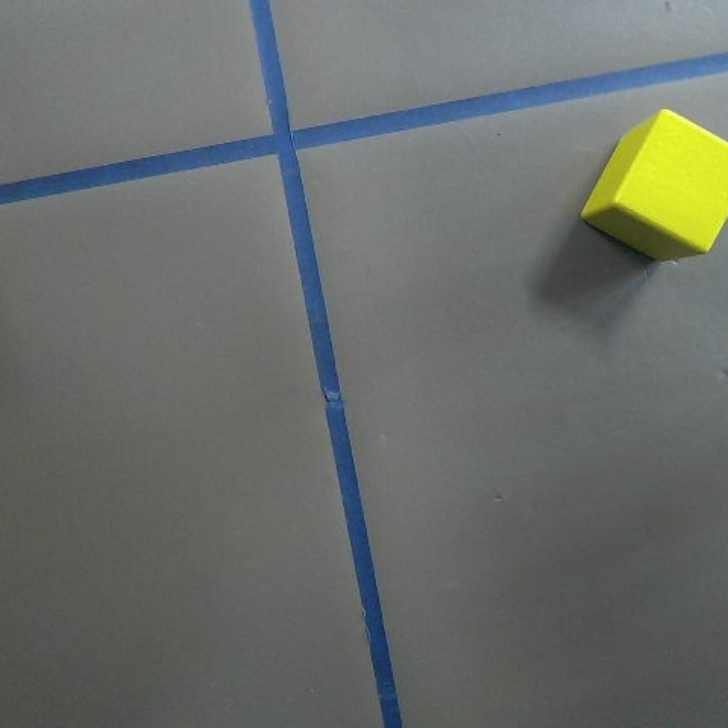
the yellow block_width: 6.3 cm
the yellow block depth from viewpoint: 31.7 cm
